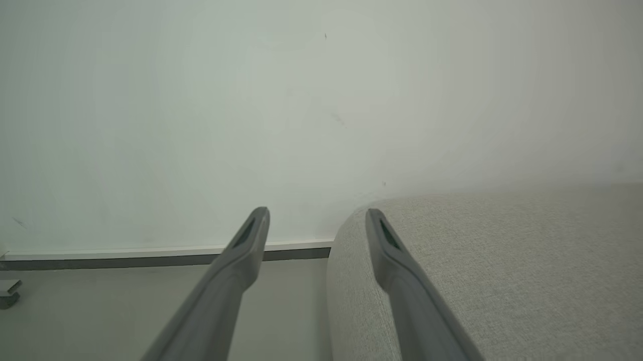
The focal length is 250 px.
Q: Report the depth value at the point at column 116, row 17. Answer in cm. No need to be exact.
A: 45 centimeters
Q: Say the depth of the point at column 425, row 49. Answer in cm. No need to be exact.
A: 51 centimeters
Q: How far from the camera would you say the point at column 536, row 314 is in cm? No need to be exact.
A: 20 centimeters
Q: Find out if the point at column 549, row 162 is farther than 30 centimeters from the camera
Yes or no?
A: yes
